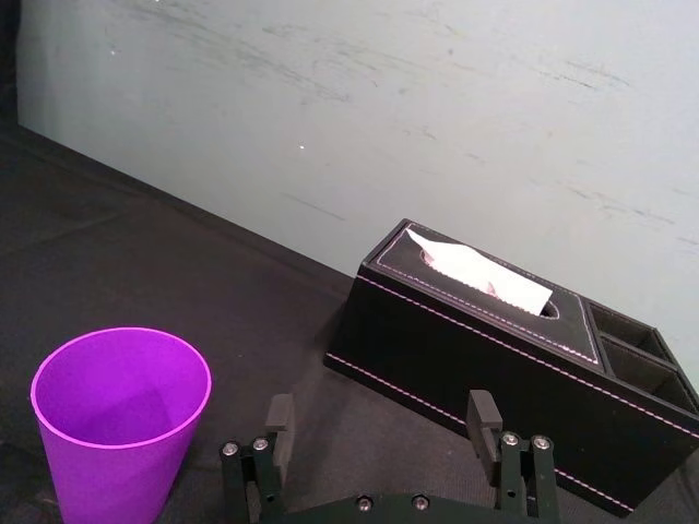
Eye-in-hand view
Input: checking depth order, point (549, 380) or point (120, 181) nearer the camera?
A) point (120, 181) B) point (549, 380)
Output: B
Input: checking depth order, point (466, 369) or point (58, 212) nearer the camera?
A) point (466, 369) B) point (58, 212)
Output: A
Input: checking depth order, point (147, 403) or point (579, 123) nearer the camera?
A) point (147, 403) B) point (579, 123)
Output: A
